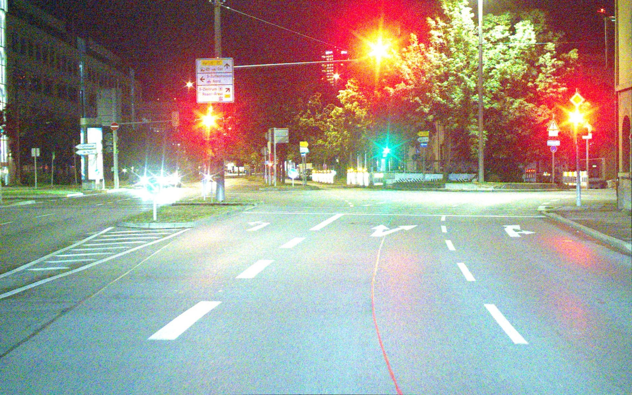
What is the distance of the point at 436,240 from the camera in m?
24.2

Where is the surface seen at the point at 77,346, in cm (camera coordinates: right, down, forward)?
(-203, 130, 969)

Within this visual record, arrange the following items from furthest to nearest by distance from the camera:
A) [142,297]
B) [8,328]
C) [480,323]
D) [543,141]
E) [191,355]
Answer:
[543,141] > [142,297] > [480,323] > [8,328] > [191,355]

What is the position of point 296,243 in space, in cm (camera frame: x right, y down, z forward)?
(-37, 102, 2327)

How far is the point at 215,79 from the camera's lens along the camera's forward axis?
147ft

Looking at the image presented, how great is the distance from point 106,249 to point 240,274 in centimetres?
542

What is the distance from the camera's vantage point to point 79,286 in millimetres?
14477

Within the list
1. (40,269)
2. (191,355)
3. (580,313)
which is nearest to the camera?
(191,355)

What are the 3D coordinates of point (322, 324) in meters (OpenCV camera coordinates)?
(0.09, 1.32, 11.42)

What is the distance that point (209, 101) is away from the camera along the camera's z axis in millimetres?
44928

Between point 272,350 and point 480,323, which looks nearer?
point 272,350

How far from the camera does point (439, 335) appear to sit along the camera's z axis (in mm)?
10789

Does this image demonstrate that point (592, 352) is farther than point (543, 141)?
No

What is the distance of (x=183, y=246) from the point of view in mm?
22172

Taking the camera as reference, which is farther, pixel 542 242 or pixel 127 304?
pixel 542 242

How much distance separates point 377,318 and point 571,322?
202 centimetres

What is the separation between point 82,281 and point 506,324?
6.28 m

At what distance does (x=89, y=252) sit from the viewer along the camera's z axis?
2011 cm

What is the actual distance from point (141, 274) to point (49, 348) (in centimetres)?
674

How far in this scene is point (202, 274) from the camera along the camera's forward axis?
16608 millimetres

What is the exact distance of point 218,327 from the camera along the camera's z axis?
1094 cm

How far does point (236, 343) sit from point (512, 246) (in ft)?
45.5

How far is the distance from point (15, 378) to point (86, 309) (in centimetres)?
402
